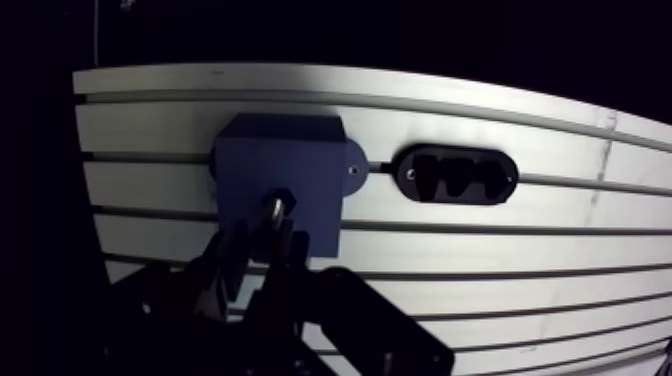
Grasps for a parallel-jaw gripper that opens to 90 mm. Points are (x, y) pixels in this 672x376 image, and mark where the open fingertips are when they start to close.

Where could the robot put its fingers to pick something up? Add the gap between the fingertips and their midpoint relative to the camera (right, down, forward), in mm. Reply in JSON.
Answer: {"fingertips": [[459, 206], [460, 143]], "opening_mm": 53, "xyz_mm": [98, -17, 284]}

